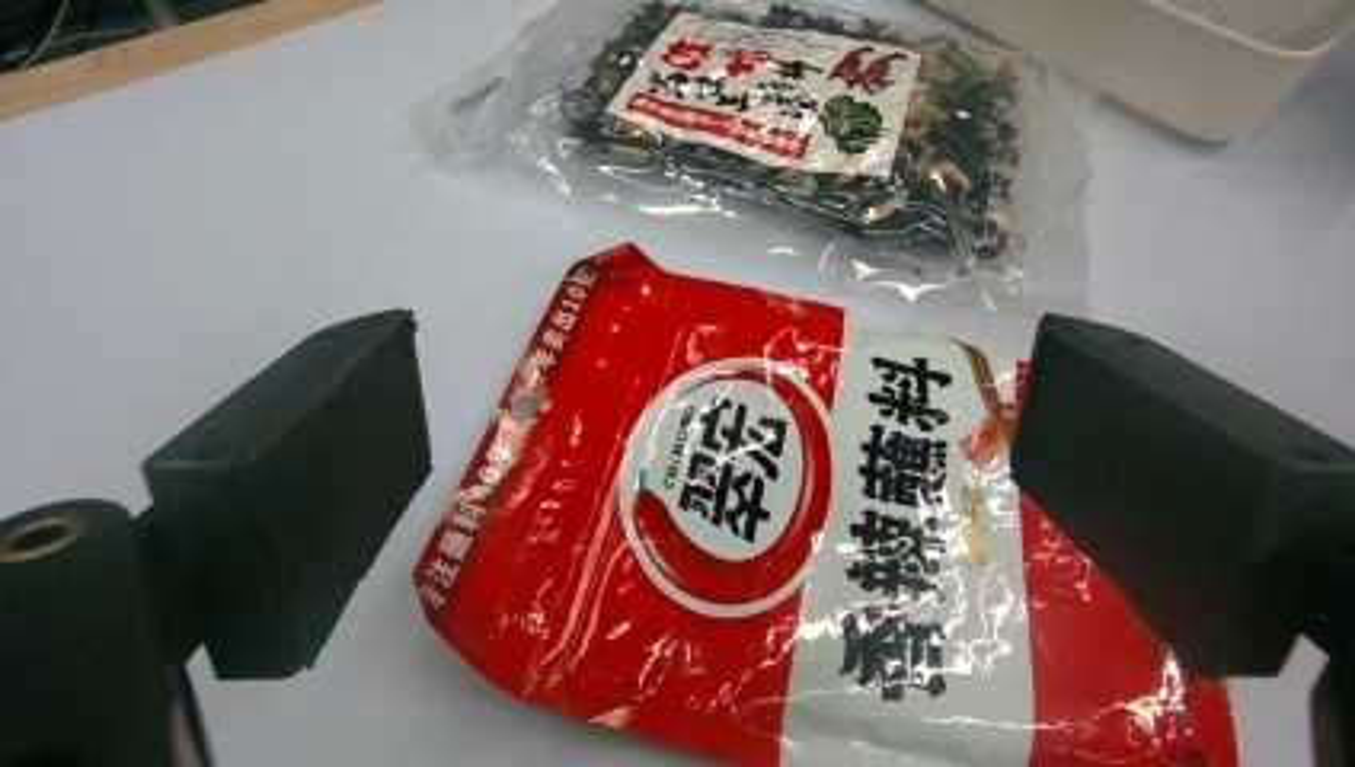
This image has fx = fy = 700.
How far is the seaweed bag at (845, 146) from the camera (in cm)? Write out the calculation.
Physical size: about 27.7 cm
Edge pixels: (475, 72), (1083, 194)
Size in the image = sqrt((1083 - 475)^2 + (194 - 72)^2) = 620 px
Depth = focal length * physical size / size in the image = 700 * 27.7 / 620 = 31.3 cm
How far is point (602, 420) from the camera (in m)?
0.217
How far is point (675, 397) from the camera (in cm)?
22.5
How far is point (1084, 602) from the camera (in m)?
0.183
